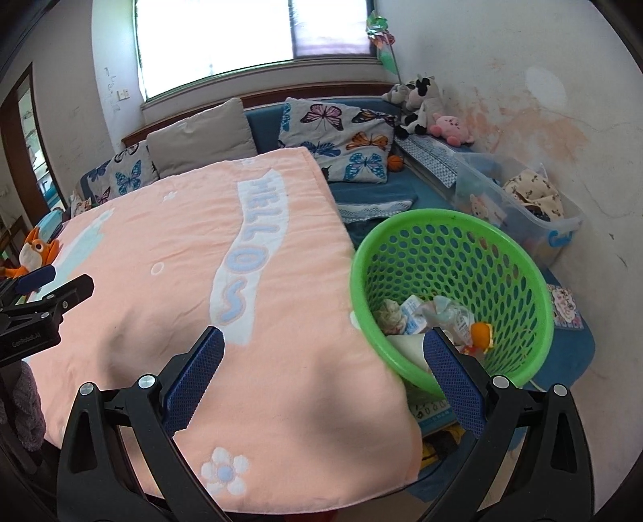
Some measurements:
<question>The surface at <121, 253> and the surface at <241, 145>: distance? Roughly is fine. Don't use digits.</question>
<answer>Ninety-six centimetres.</answer>
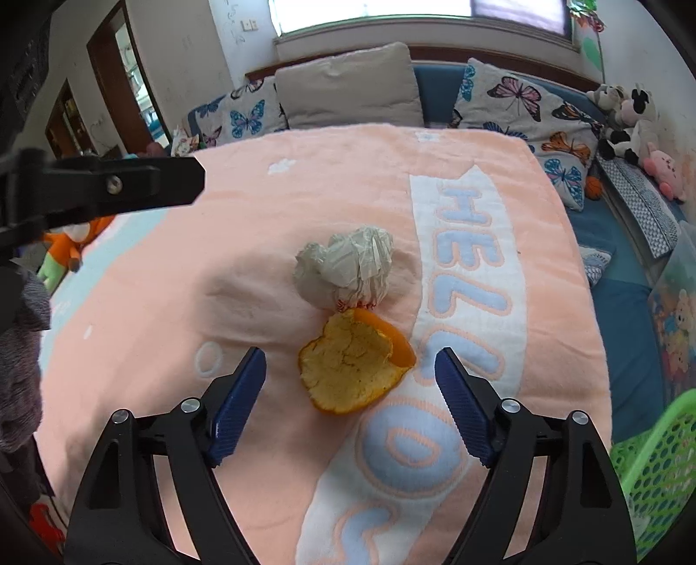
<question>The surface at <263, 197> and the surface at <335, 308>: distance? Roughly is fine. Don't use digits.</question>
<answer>Twenty centimetres.</answer>
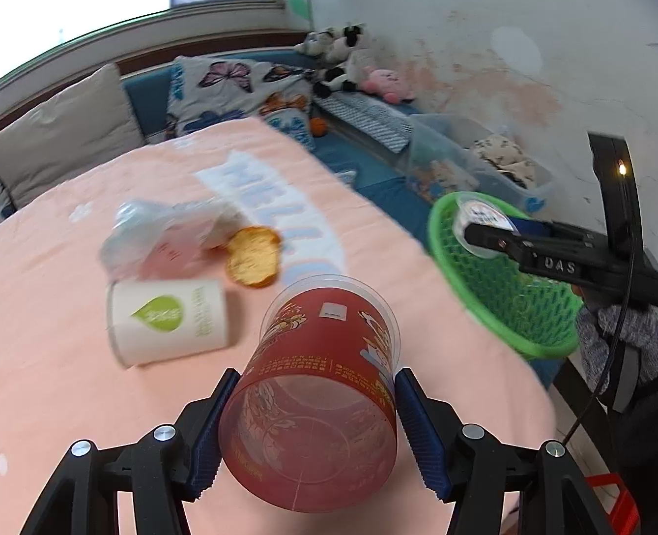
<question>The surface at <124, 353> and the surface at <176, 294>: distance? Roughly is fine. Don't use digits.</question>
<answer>Five centimetres.</answer>
